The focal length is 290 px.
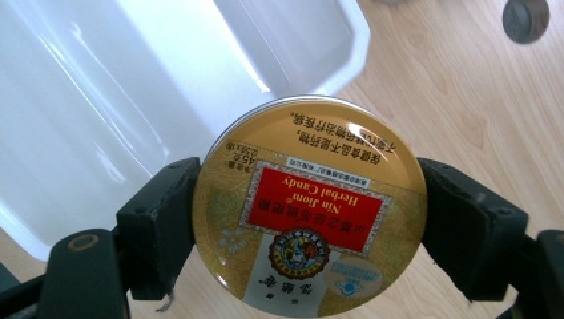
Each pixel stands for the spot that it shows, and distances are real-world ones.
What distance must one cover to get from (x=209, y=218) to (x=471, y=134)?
0.939 ft

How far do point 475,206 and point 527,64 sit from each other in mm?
301

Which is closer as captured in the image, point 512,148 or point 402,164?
point 402,164

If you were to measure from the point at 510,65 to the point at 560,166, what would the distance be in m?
0.121

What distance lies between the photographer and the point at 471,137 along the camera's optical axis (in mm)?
279

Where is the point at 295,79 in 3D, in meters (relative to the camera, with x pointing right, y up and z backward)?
(0.013, 0.069, -0.250)

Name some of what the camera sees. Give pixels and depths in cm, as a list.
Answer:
- open white plastic box (99, 100): 23.2 cm
- round gold candy tin (309, 205): 8.2 cm

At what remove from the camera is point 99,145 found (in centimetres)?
23.6

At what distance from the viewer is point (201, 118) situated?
0.244 m

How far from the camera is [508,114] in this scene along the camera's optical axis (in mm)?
282

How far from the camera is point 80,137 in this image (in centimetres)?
23.3

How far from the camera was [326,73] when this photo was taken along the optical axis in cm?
25.3

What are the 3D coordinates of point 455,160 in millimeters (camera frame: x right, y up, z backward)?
(169, -1, -279)

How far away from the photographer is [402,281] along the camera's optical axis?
28.6 centimetres

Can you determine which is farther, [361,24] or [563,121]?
[563,121]

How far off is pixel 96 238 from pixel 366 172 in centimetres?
6.9

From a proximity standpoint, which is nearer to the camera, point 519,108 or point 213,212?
point 213,212

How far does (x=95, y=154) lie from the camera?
0.775 feet
